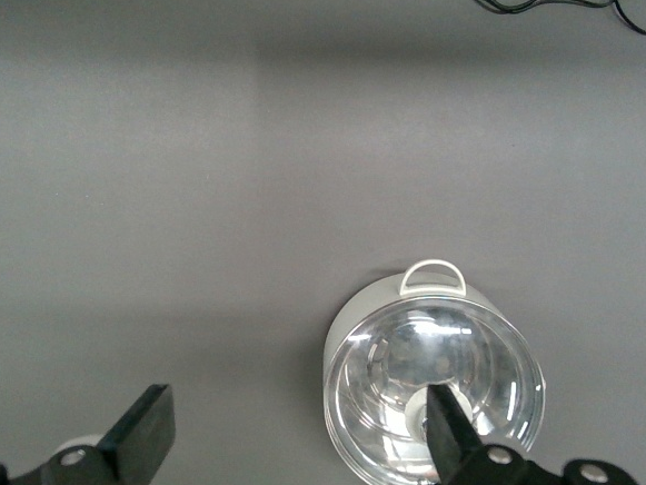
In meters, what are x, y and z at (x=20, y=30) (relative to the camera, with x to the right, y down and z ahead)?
(-0.396, -0.278, 0.560)

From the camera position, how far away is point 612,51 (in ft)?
1.783

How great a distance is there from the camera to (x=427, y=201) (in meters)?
0.571

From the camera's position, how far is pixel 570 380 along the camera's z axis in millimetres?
595

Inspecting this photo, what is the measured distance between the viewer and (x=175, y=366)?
608 millimetres

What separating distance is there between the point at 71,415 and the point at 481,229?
64.2cm

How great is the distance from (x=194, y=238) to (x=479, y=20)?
0.466 metres

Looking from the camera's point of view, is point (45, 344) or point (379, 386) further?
point (45, 344)

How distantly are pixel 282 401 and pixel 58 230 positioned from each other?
393mm

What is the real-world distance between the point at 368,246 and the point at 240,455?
0.358m

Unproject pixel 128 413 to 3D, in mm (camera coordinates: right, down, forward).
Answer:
(-59, 52, 129)

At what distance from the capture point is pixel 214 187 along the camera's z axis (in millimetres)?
576

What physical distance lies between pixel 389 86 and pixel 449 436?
509 mm

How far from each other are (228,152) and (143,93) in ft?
0.444

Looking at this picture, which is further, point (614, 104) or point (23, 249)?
point (23, 249)

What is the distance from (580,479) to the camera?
95 mm

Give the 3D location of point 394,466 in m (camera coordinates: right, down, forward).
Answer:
(0.083, 0.261, 0.495)

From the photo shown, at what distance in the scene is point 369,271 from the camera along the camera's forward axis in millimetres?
584

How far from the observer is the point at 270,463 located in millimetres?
622

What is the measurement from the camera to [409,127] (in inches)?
22.08
